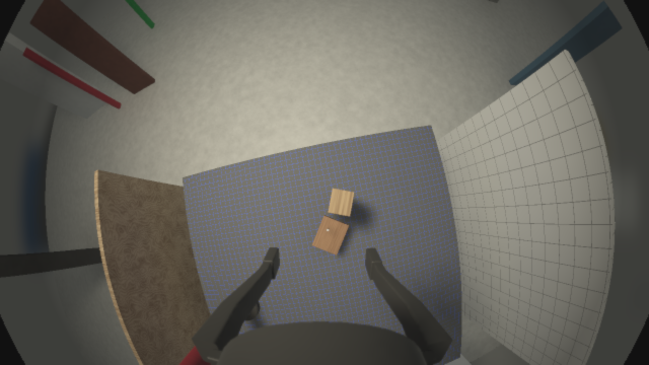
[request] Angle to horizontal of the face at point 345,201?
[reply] approx. 0°
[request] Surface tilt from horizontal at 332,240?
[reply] approx. 0°
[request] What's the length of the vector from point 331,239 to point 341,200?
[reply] approx. 13.2 centimeters
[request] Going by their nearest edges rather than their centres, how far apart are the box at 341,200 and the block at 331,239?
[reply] approx. 1.2 centimeters
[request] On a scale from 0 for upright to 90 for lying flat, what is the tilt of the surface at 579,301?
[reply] approx. 0°
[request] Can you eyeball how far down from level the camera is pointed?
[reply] approx. 83°
